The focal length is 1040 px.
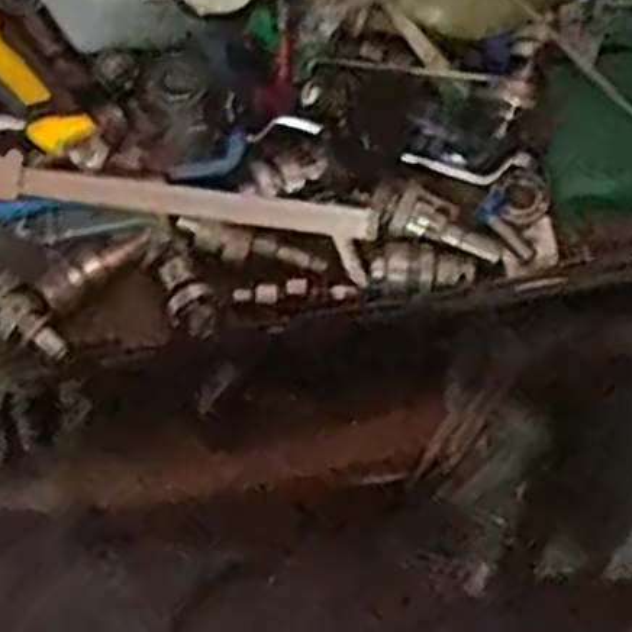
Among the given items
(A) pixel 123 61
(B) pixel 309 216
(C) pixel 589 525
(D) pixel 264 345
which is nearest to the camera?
(B) pixel 309 216

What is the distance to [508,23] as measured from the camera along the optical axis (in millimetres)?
650

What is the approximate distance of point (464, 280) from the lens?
622 mm

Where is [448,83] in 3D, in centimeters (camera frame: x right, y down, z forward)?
(8.5, -15.0, 67.9)

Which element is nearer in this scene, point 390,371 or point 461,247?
point 461,247

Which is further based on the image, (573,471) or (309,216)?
(573,471)

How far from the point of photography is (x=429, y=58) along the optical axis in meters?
0.682

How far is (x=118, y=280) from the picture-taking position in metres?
0.634

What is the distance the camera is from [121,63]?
2.188 ft

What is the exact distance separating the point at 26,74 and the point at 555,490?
69.5cm

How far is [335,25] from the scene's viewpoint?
0.656 m

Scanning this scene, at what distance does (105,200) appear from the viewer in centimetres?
61.7

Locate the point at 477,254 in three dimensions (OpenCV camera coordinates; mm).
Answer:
(98, -37, 639)

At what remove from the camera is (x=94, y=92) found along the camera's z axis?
663mm

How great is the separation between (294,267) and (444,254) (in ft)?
0.298

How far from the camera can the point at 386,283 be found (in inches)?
24.39

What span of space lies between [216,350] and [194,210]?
212 mm

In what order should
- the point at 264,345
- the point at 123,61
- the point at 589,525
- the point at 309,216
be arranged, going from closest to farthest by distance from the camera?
1. the point at 309,216
2. the point at 123,61
3. the point at 264,345
4. the point at 589,525

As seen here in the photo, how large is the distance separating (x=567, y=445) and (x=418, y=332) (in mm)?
349

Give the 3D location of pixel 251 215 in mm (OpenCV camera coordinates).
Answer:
(-38, -59, 610)

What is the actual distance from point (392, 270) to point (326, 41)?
0.156m

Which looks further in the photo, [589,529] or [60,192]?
[589,529]

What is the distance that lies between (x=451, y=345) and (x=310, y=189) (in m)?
0.271
